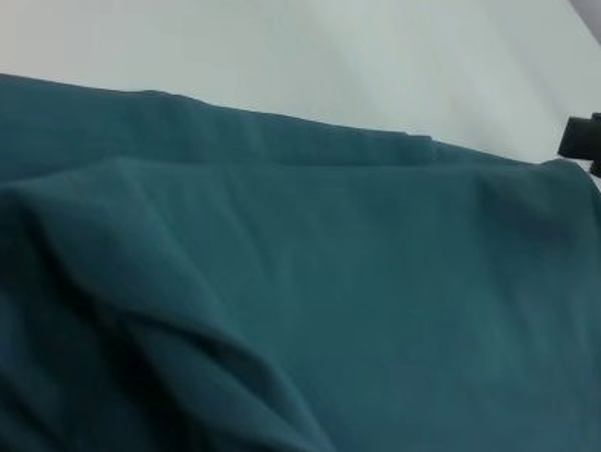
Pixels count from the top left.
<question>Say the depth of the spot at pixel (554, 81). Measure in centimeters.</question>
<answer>Roughly 78.9 cm from the viewpoint.</answer>
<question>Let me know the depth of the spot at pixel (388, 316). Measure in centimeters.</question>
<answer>It's about 39.6 cm away.</answer>
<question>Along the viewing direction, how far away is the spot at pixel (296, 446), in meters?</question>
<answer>0.286 m, roughly.</answer>
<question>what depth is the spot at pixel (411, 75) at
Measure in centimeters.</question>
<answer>It's 58.1 cm away.</answer>
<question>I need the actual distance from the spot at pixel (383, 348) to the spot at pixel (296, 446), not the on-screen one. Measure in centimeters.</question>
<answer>About 10.3 cm apart.</answer>
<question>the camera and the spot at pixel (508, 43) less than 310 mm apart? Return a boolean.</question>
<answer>false</answer>
